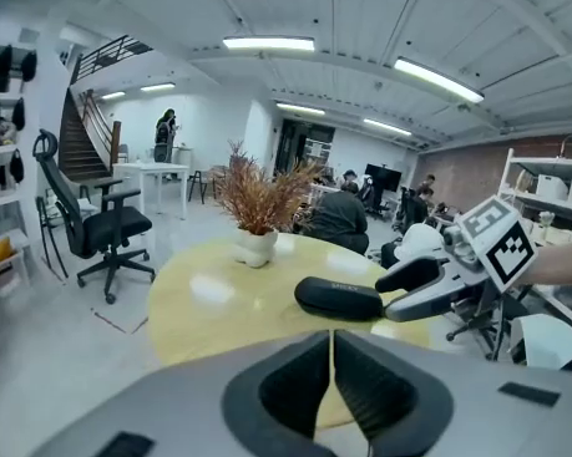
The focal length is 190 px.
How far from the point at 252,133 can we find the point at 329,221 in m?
3.50

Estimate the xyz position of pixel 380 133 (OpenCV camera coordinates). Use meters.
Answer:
(2.377, -2.565, 4.251)

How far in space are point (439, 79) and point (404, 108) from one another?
1.99 m

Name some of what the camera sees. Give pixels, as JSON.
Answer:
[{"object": "black office chair", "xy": [99, 228]}, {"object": "staircase", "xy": [86, 141]}]

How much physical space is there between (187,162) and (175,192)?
710mm

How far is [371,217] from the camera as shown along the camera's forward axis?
4.58 m

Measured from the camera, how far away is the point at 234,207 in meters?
0.40

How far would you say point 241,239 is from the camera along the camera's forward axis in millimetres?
425

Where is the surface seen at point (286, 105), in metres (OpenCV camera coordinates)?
(-0.112, -3.081, 4.323)

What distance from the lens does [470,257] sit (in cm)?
14.0

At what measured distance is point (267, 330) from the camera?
265 mm

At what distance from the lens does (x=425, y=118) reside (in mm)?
3104

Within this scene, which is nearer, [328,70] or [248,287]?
[248,287]

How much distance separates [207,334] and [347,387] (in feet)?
0.74

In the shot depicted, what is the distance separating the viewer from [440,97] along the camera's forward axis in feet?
6.19

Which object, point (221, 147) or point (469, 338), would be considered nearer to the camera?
point (469, 338)

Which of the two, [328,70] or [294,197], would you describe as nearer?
[294,197]

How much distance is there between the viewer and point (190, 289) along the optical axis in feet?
1.07
